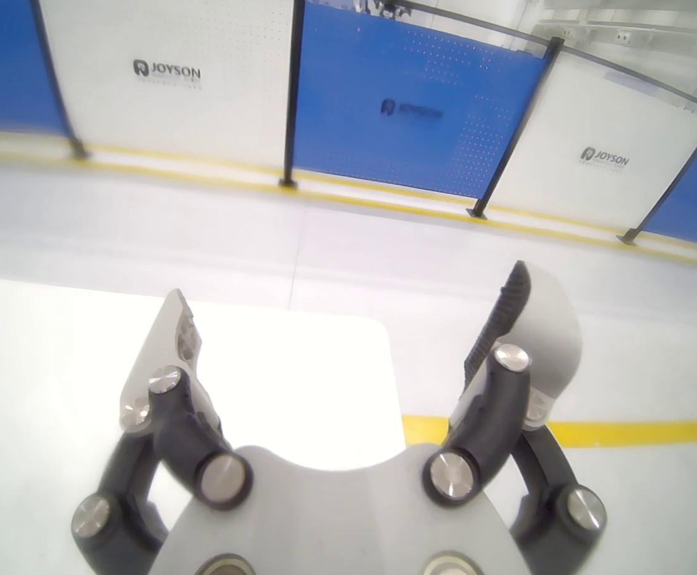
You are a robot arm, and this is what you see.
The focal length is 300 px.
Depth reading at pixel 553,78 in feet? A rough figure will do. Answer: 6ft
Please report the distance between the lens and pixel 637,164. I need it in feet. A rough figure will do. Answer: 7ft
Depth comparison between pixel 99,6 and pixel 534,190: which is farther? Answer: pixel 534,190
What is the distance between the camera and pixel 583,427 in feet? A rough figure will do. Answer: 4ft
